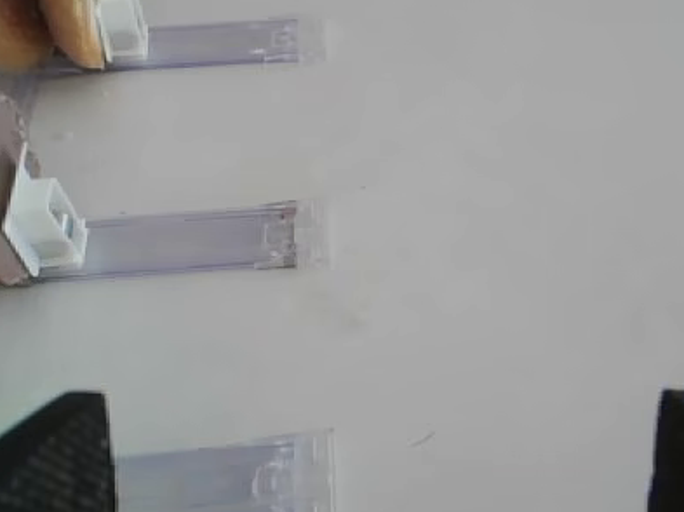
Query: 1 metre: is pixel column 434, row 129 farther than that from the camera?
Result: No
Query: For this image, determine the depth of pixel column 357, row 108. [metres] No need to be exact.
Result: Estimated at 0.46 metres.
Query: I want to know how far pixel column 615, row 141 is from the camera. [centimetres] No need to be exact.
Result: Roughly 44 centimetres.
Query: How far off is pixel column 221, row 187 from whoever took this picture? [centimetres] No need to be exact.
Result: It's 43 centimetres away.
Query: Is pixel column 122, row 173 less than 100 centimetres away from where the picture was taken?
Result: Yes
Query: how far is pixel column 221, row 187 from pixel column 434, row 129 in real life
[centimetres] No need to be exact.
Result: They're about 12 centimetres apart.
